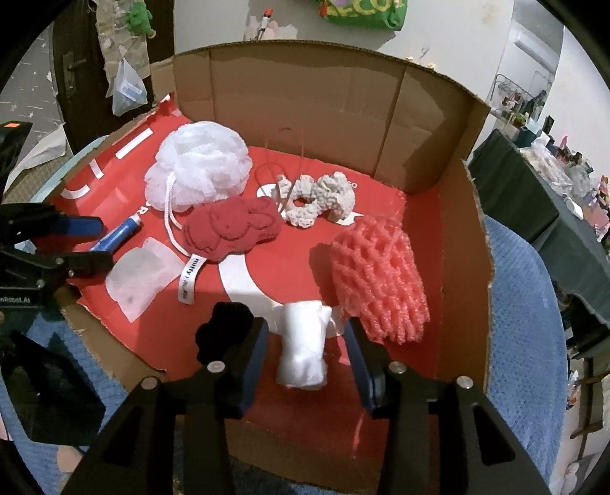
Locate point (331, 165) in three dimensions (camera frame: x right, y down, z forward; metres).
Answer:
(0.029, -0.111, 0.246)

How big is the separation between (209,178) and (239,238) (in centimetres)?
5.8

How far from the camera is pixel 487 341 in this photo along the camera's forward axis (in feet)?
0.240

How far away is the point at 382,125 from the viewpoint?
7.47 inches

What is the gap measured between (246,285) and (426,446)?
0.463 feet

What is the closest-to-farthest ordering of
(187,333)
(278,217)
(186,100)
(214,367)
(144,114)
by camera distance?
(214,367)
(187,333)
(278,217)
(144,114)
(186,100)

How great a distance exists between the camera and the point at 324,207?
18.7cm

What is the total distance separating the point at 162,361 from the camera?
0.115 metres

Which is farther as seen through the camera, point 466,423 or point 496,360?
point 496,360

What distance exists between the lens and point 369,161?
0.227 meters

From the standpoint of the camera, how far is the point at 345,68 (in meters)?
0.157

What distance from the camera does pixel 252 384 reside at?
0.266 ft

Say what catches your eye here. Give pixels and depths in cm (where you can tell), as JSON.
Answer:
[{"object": "black fuzzy ball", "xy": [221, 331], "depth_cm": 11.2}, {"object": "cream scrunchie", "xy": [316, 198], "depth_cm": 19.2}, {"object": "pink foam net", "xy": [377, 274]}, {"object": "dark cluttered table", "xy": [534, 190]}, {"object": "blue towel", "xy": [525, 342]}, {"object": "white soft roll", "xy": [305, 342], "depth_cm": 11.8}]

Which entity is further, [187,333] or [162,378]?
[187,333]

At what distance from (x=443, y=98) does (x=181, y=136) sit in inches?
9.05

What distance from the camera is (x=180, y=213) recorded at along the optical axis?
18.6 centimetres

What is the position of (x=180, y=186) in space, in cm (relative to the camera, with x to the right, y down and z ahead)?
(-9.7, -6.1, 15.6)

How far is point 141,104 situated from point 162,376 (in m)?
1.359
